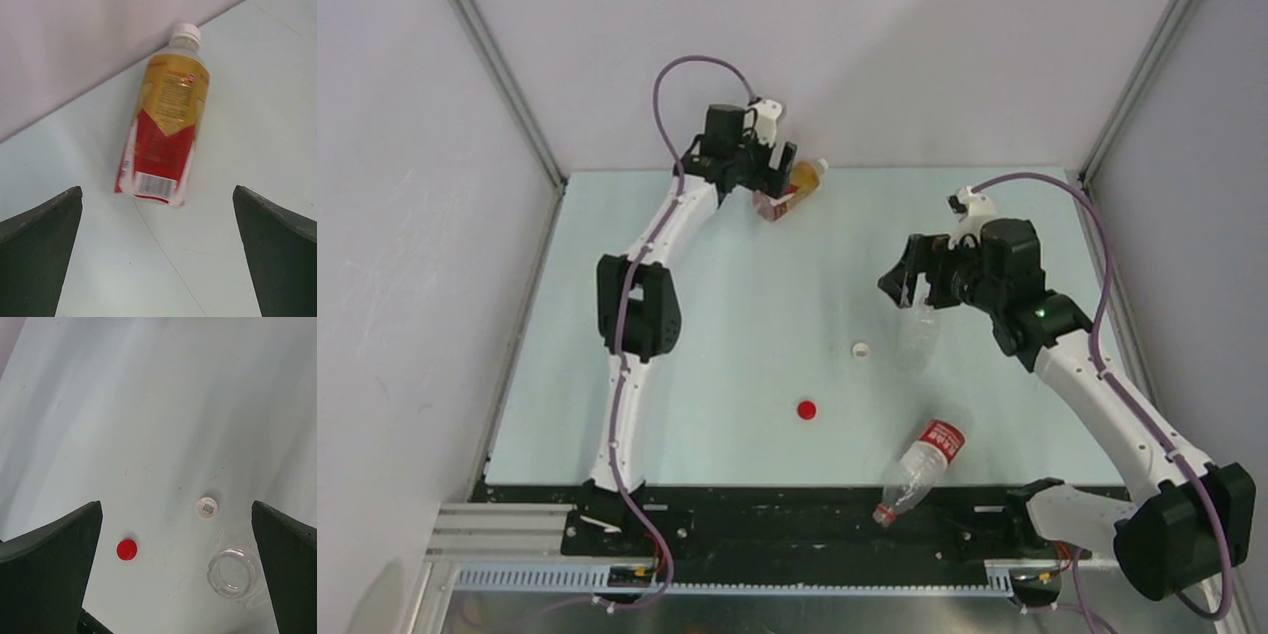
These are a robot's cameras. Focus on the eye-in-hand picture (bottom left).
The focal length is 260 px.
Q: Tell me which of the spot at pixel (313,581) and the red cap at (127,549) sits nearer to the lens.
(A) the spot at pixel (313,581)
(B) the red cap at (127,549)
A: A
Q: Tell me the distance from the viewpoint to the spot at pixel (207,480).
(A) 13.0cm
(B) 64.4cm
(C) 37.8cm
(D) 22.1cm
A: C
Q: Let me know the depth of the white cap at (207,506).
(A) 106.0cm
(B) 52.4cm
(C) 74.5cm
(D) 36.8cm
A: D
Q: Any idea how far the spot at pixel (45,334) is from the red cap at (127,549)?
(A) 16.5cm
(B) 99.7cm
(C) 54.7cm
(D) 30.0cm
A: C
Q: What's the distance from my viewpoint to the spot at pixel (17,460)?
(A) 59.1cm
(B) 34.3cm
A: A
Q: Which is further off, the spot at pixel (75,452) or the spot at pixel (256,513)?
(A) the spot at pixel (256,513)
(B) the spot at pixel (75,452)
A: B
Q: What distance separates the white cap at (207,506) from the spot at pixel (17,460)?
(A) 120.8cm
(B) 198.6cm
(C) 44.7cm
(D) 73.5cm
A: C
Q: How far is the spot at pixel (219,394) from where the picture was taken?
(A) 39.3cm
(B) 63.8cm
(C) 24.2cm
(D) 14.9cm
A: A
